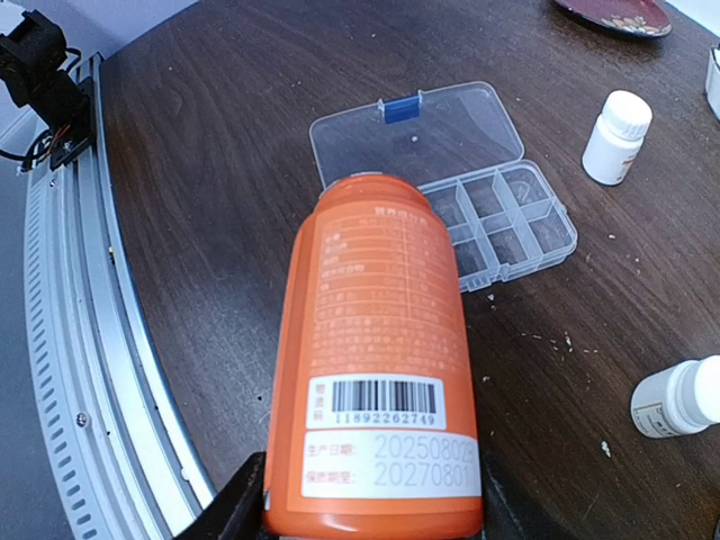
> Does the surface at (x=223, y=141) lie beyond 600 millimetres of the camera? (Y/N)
N
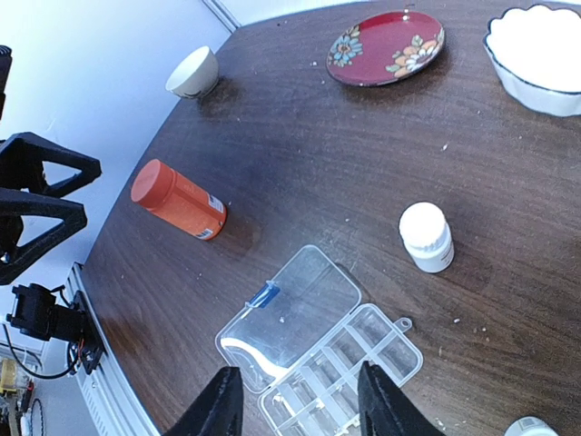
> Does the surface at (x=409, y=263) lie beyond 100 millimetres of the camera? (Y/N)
Y
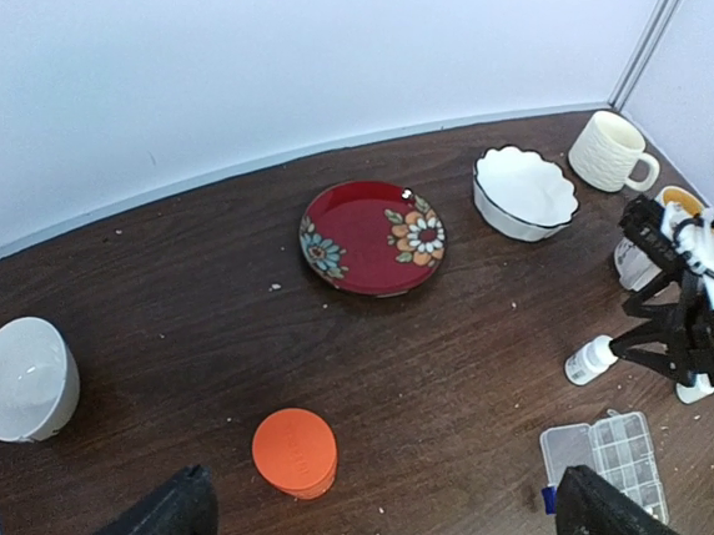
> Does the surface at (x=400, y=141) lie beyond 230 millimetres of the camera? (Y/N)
Y
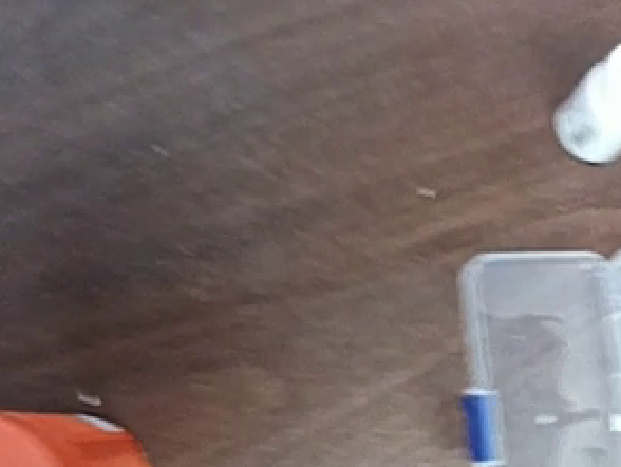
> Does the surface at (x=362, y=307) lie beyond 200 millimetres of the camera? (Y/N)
Y
